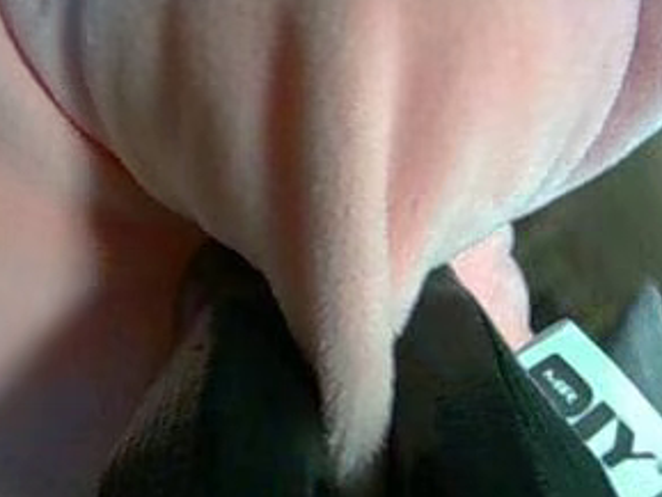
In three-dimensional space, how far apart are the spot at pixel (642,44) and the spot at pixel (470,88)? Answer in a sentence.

The segment joining the spot at pixel (642,44) and the spot at pixel (470,88) has a length of 1.8 centimeters.

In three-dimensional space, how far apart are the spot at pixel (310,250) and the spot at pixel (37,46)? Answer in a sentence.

The segment joining the spot at pixel (310,250) and the spot at pixel (37,46) has a length of 4.1 centimeters.

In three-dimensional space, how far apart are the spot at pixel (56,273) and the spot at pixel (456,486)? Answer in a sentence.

The segment joining the spot at pixel (56,273) and the spot at pixel (456,486) has a length of 5.3 centimeters.

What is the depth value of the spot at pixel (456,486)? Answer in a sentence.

The distance between the lens and the spot at pixel (456,486) is 6.4 centimeters.

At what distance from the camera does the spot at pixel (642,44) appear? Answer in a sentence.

From the lens, the spot at pixel (642,44) is about 7.9 centimeters away.

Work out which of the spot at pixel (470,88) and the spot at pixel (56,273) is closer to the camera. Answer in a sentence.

Of the spot at pixel (470,88) and the spot at pixel (56,273), the shallower in depth is the spot at pixel (470,88).

